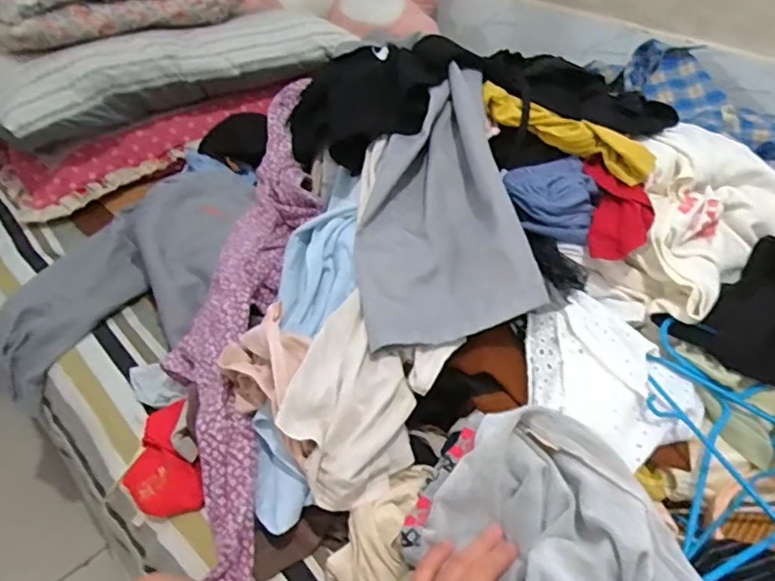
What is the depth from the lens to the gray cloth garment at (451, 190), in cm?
59.6
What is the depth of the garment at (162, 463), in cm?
57.9
